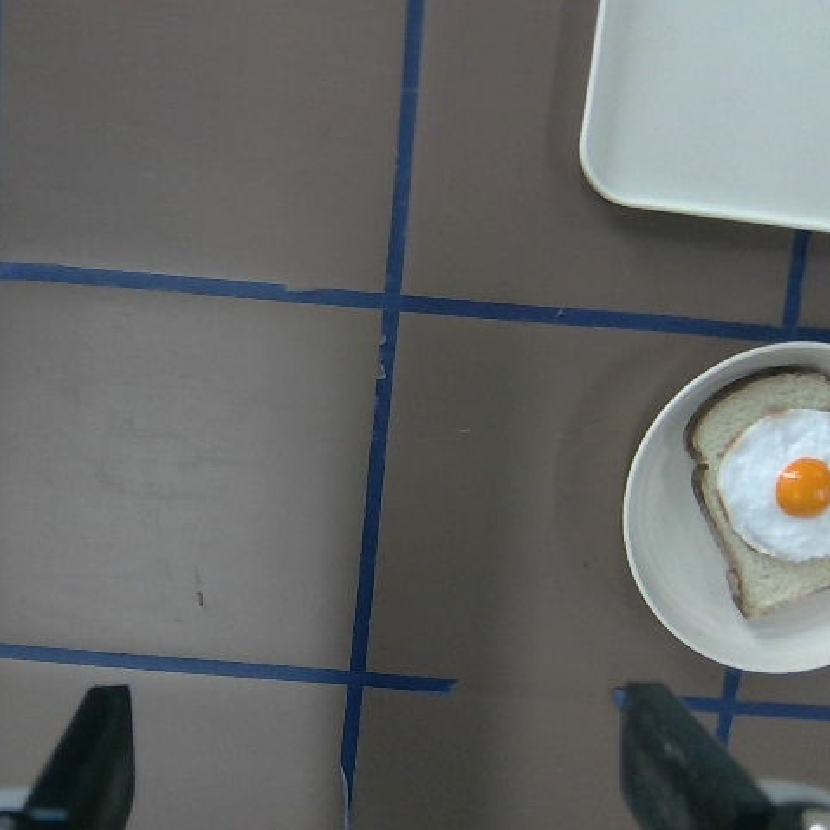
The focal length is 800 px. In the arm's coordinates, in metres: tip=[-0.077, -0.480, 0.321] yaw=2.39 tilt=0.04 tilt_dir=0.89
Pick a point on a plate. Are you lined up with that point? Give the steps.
Plate: at (674, 557)
Going straight down, the gripper lands at: (327, 432)
Gap right in the image ≈ 0.210 m
Gap up in the image ≈ -0.076 m
Image right, in the arm's axes = (cos(yaw), sin(yaw)) = (cos(2.39), sin(2.39)) = (-0.731, 0.683)
Image up, in the arm's axes = (-sin(yaw), cos(yaw)) = (-0.683, -0.731)
Move = gap right × image right + gap up × image up = 0.210 × (-0.731, 0.683) + (-0.076) × (-0.683, -0.731) = (-0.102, 0.199) m
Goal = tip + move = (-0.077, -0.480) + (-0.102, 0.199) = (-0.179, -0.281) m
Distance to move = √((-0.102)² + 0.199²) = 0.224 m
Lined up (within 0.02 m)? 0.224 ≥ 0.02, so no
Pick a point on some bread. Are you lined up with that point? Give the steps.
Bread: at (766, 583)
Going straight down, the gripper lands at: (327, 432)
Gap right in the image ≈ 0.266 m
Gap up in the image ≈ -0.093 m
Image right, in the arm's axes = (cos(yaw), sin(yaw)) = (cos(2.39), sin(2.39)) = (-0.731, 0.683)
Image up, in the arm's axes = (-sin(yaw), cos(yaw)) = (-0.683, -0.731)
Move = gap right × image right + gap up × image up = 0.266 × (-0.731, 0.683) + (-0.093) × (-0.683, -0.731) = (-0.131, 0.250) m
Goal = tip + move = (-0.077, -0.480) + (-0.131, 0.250) = (-0.208, -0.230) m
Distance to move = √((-0.131)² + 0.250²) = 0.282 m
Lined up (within 0.02 m)? 0.282 ≥ 0.02, so no
